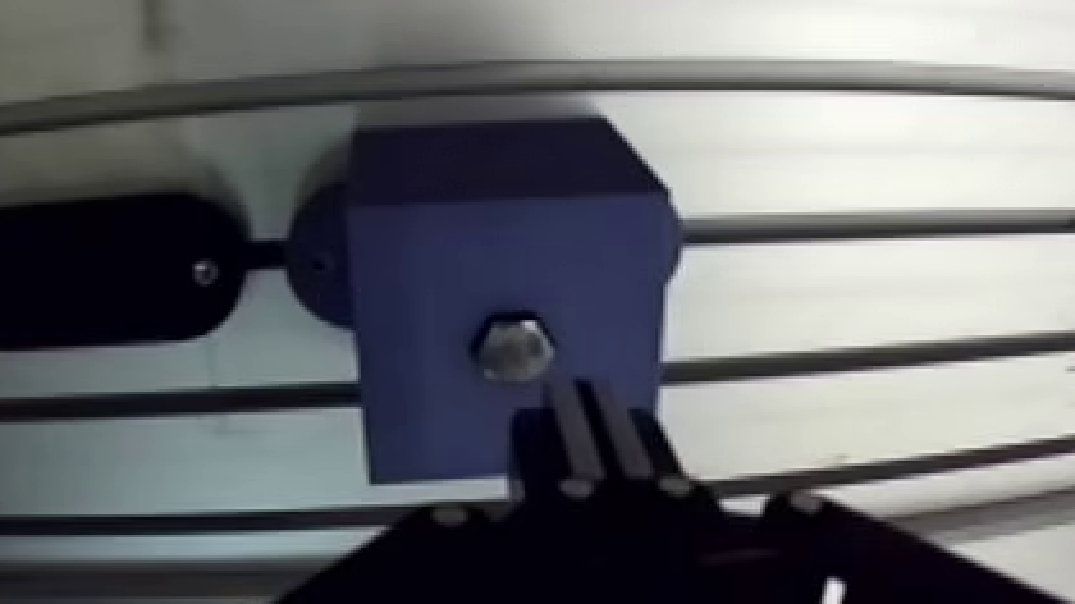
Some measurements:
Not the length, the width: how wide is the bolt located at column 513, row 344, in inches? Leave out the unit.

0.8

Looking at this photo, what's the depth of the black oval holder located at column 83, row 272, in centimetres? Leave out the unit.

28.5

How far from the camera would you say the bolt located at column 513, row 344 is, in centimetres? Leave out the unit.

23.1

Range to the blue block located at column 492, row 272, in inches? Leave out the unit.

8.9

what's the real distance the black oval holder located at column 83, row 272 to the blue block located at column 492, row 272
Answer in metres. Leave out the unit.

0.131

